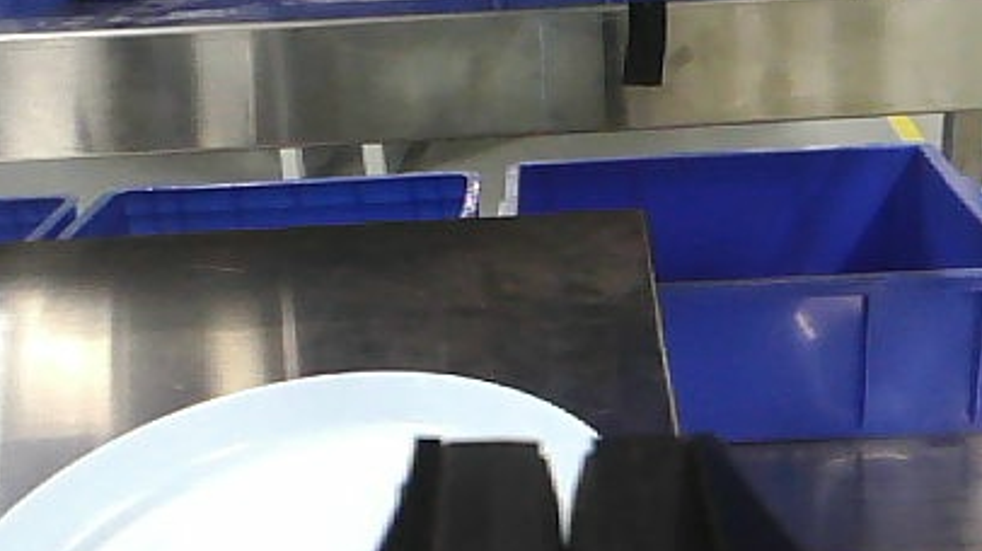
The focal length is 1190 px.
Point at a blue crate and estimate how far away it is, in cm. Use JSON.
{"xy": [840, 283], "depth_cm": 106.7}
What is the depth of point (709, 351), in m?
1.10
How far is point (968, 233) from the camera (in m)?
1.11
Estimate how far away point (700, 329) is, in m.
1.09
